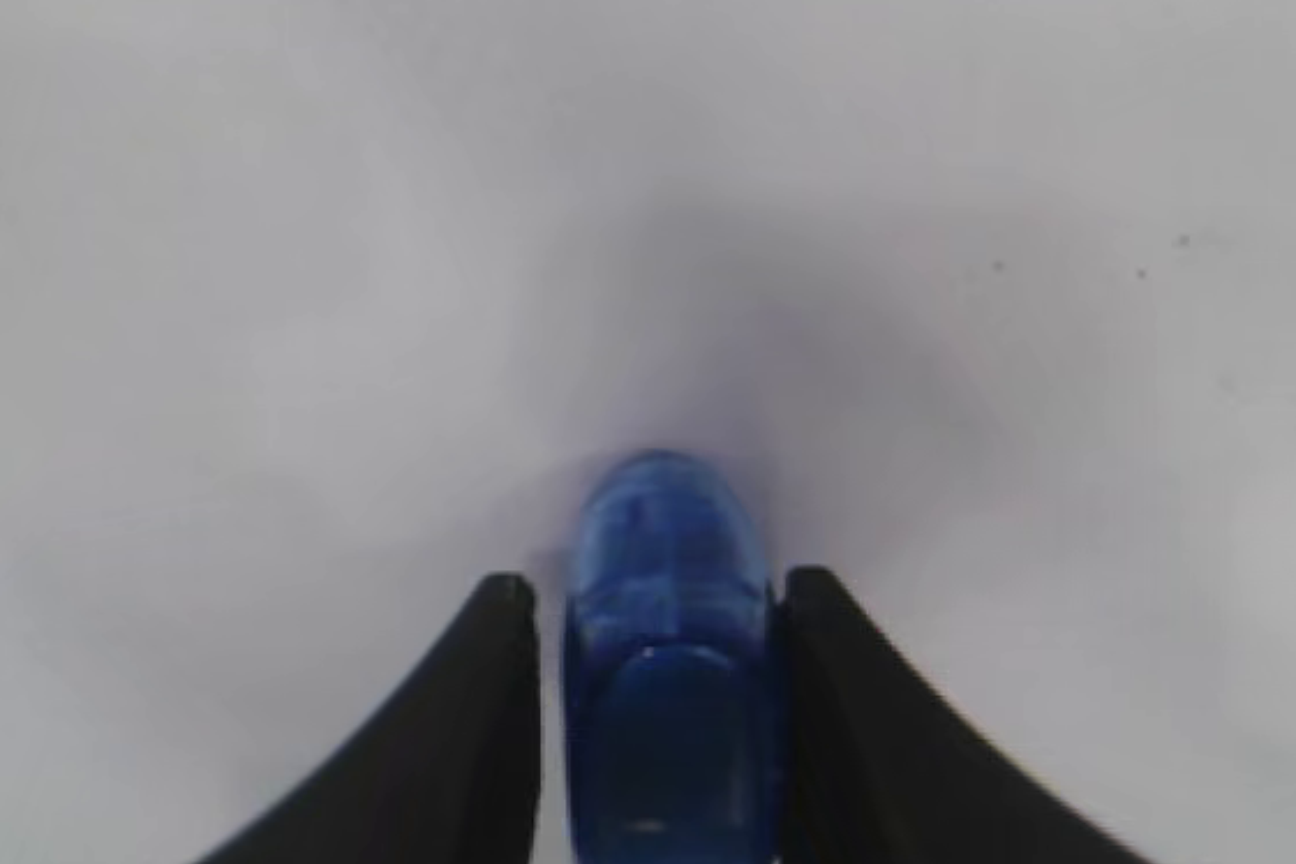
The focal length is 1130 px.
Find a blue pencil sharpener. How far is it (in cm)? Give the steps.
Position in the image: (659, 714)
Opposite edges: (564, 676), (776, 669)
Size in pixels = sqrt((776 - 564)**2 + (676 - 669)**2) = 212 px
Real size ~ 1.9 cm
Distance from the camera = focal length * real size / size in pixels = 1130 * 1.9 / 212 = 10.1 cm
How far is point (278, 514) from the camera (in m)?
0.126
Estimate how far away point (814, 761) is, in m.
0.095
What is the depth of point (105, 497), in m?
0.125
